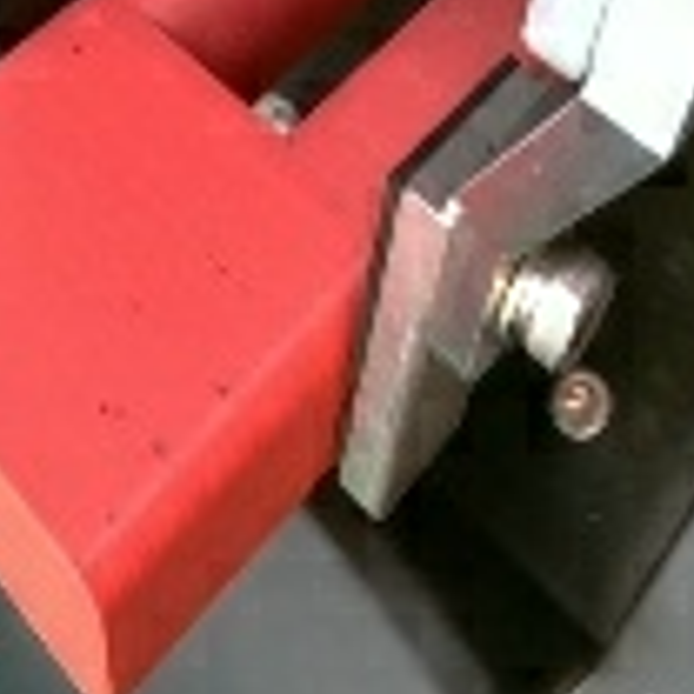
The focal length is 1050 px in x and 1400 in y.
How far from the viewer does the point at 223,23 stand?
0.17m

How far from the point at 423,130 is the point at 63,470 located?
6.5cm

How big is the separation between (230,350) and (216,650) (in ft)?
0.39

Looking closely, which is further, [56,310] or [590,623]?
[590,623]

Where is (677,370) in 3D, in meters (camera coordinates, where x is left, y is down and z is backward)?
(-0.057, 0.004, -0.199)

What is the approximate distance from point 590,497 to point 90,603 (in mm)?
114

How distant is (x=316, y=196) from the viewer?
0.14 metres

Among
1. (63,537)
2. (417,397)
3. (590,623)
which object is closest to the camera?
(63,537)

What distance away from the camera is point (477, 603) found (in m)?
0.16

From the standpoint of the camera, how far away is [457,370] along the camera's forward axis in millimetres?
138

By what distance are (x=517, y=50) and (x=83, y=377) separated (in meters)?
0.08

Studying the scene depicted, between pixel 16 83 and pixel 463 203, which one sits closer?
pixel 463 203

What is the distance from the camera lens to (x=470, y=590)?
0.549ft

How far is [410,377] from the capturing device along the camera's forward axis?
132mm

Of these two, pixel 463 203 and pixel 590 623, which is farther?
pixel 590 623

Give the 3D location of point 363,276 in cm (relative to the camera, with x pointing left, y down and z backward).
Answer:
(-0.2, -0.7, -14.0)

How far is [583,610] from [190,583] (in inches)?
3.78

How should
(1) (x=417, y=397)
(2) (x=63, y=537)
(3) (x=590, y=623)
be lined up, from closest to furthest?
(2) (x=63, y=537) < (1) (x=417, y=397) < (3) (x=590, y=623)

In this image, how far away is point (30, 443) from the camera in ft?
0.39

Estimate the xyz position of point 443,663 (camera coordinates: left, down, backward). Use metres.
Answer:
(-0.013, 0.033, -0.148)

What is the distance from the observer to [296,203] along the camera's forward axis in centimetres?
14.4

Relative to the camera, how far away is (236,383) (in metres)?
0.13
